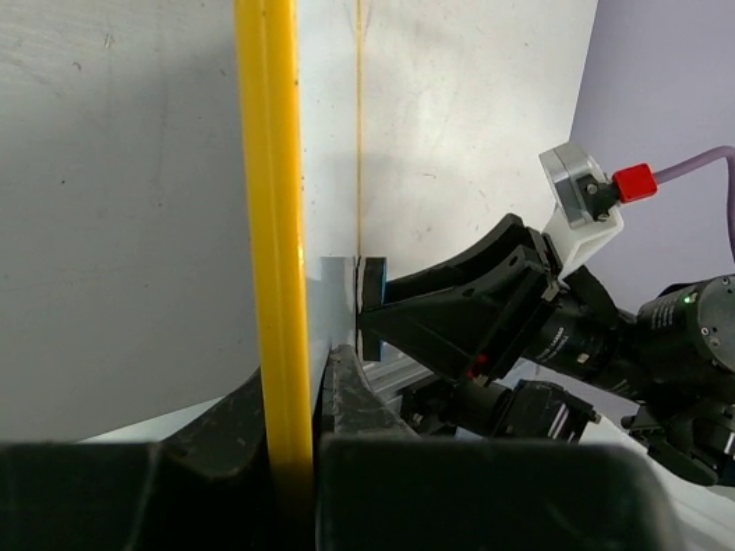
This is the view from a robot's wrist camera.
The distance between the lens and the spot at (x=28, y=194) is 0.23 m.
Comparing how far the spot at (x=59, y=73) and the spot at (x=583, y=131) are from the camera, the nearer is the spot at (x=59, y=73).
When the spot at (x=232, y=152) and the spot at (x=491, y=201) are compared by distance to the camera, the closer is the spot at (x=232, y=152).
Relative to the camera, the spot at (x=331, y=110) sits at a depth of 0.36 m.
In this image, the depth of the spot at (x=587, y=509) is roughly 0.03 m.
